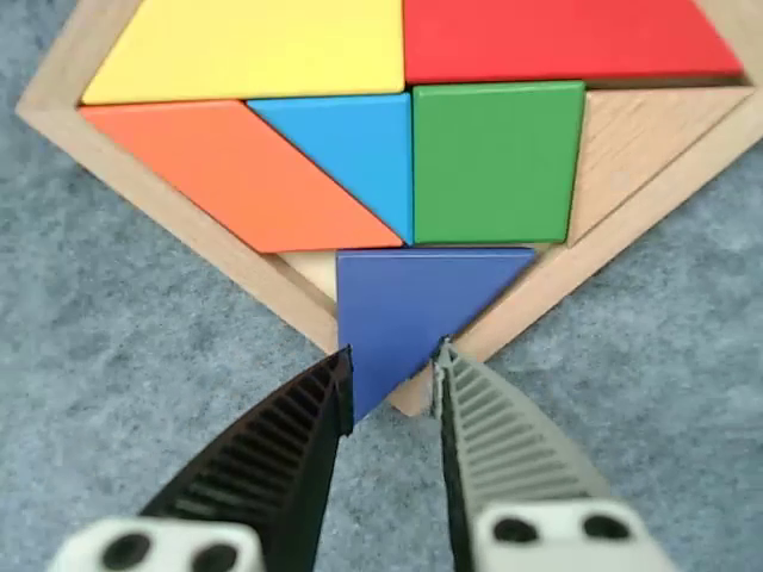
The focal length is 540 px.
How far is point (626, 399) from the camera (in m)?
0.154
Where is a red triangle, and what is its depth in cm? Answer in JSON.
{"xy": [560, 36], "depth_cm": 10.6}
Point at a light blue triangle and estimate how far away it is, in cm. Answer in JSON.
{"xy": [345, 149], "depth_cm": 11.6}
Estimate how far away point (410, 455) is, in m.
0.165
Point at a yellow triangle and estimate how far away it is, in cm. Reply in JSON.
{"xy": [250, 48], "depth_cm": 10.8}
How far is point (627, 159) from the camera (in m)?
0.116
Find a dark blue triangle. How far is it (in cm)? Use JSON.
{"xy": [411, 303], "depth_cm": 13.2}
